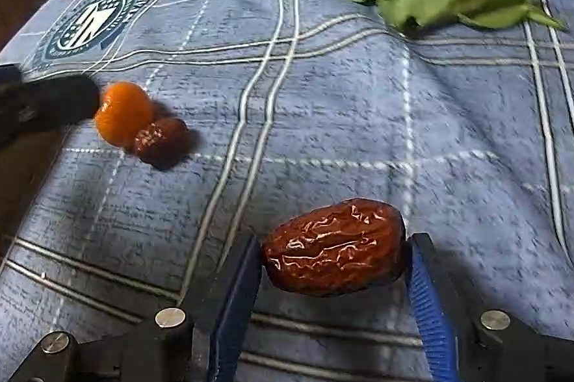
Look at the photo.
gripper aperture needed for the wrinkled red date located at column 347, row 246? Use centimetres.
2.6 cm.
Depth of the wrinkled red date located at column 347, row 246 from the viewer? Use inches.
4.3 in.
